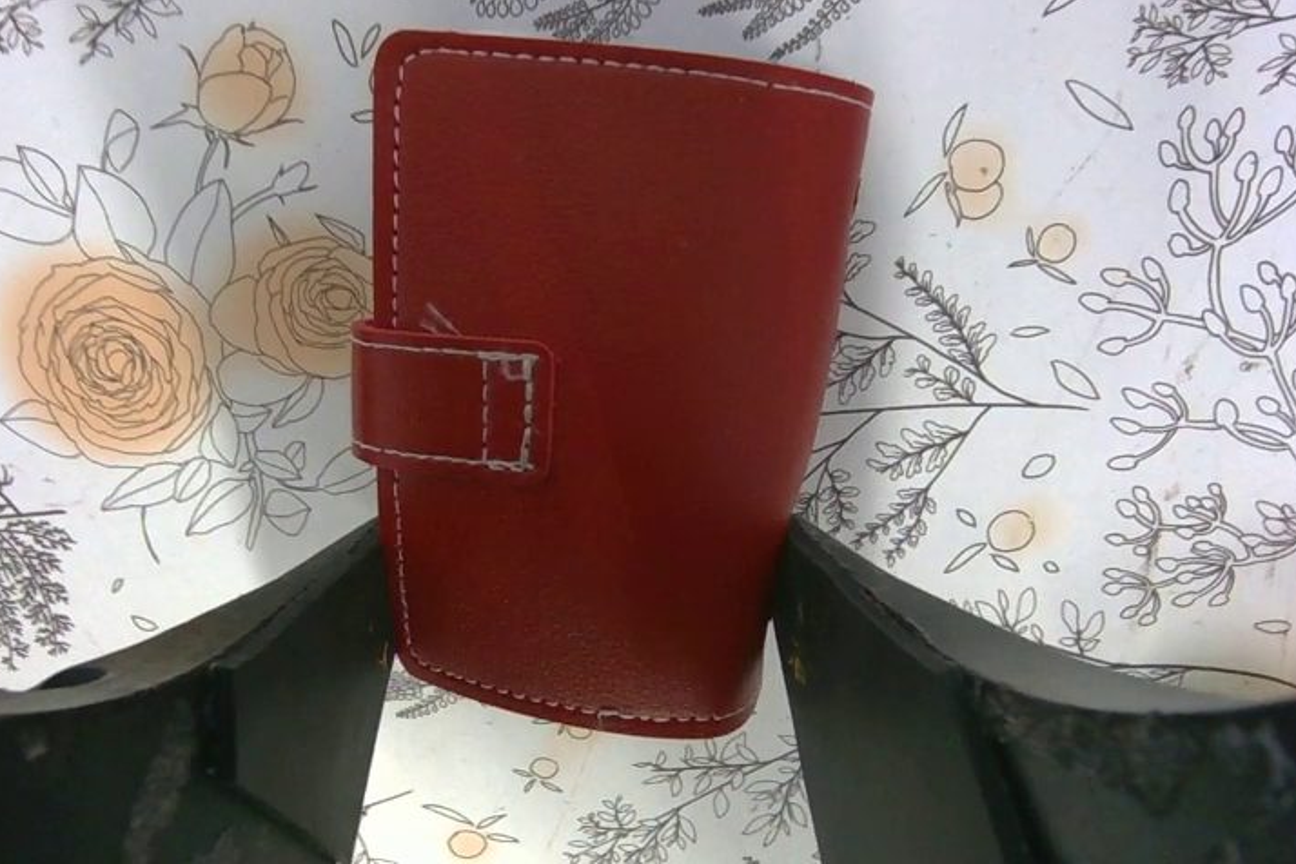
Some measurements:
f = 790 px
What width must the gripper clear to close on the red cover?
approx. 71 mm
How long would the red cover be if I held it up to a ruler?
approx. 102 mm
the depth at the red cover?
approx. 105 mm
